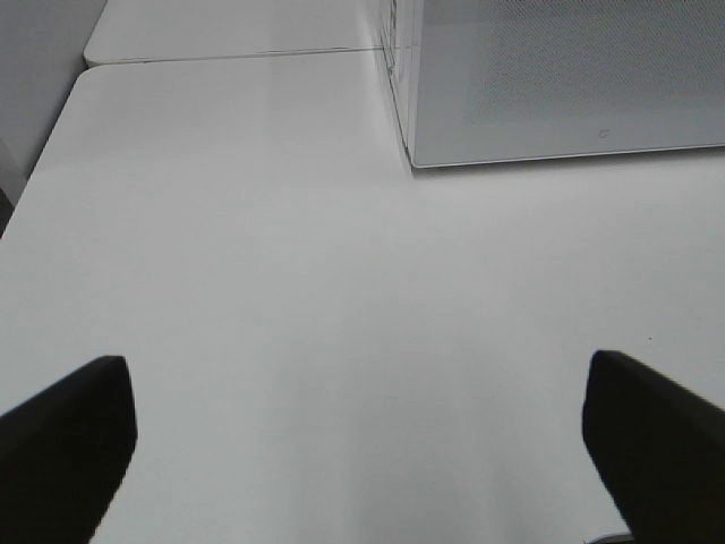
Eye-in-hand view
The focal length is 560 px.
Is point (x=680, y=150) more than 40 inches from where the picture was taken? No.
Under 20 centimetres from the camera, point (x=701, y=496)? Yes.
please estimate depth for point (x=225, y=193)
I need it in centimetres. 41.4 centimetres.
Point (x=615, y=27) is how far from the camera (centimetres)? 33.9 centimetres.
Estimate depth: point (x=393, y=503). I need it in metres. 0.266 metres.
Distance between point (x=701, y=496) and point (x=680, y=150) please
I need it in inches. 15.5 inches.
